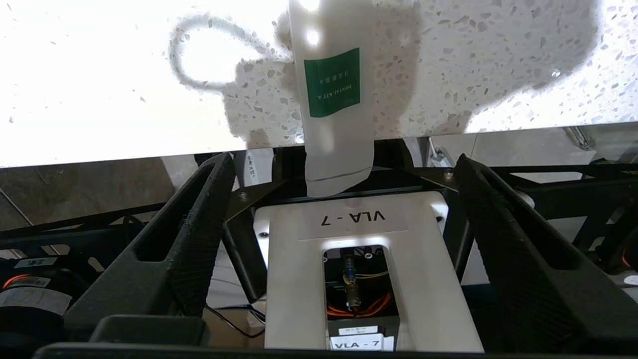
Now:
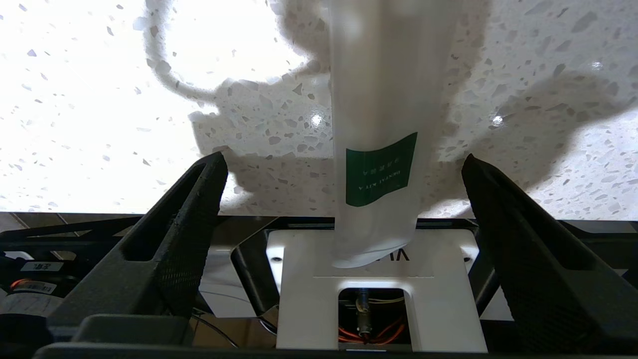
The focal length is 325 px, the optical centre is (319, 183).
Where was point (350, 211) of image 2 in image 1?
[314, 126]
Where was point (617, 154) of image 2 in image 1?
[517, 60]
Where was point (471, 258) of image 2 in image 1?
[443, 217]
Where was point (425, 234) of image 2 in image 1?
[398, 197]
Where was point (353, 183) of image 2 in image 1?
[313, 93]
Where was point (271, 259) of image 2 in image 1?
[258, 235]
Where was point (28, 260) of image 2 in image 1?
[21, 258]
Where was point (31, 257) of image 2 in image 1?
[24, 255]
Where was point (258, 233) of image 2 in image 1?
[245, 211]
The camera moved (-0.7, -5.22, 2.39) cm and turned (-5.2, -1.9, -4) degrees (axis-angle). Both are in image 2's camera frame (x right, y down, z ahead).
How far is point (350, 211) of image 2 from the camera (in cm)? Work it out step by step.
Same point in image 1: (314, 126)
Lens distortion: small
With the camera's turn undone = (314, 126) rotated by (5.2, 1.9, 4) degrees = (330, 95)
Parallax in y = 95 - 211 = -116 px
Pixels from centre = 95 - 183 = -88 px
Depth = (focal length * move down - pixels from centre * move ahead) / parallax = (325 * (-5.22) - (-88) * 2.39) / (-116) = (-1696.5 - (-210.32)) / (-116) = -1486.18 / (-116) = 12.8 cm
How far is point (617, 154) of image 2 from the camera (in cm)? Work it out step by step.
Same point in image 1: (517, 60)
Lens distortion: small
With the camera's turn undone = (517, 60) rotated by (5.2, 1.9, 4) degrees = (550, 37)
Parallax in y = 37 - 154 = -117 px
Pixels from centre = 37 - 183 = -146 px
Depth = (focal length * move down - pixels from centre * move ahead) / parallax = (325 * (-5.22) - (-146) * 2.39) / (-117) = (-1696.5 - (-348.94)) / (-117) = -1347.56 / (-117) = 11.5 cm
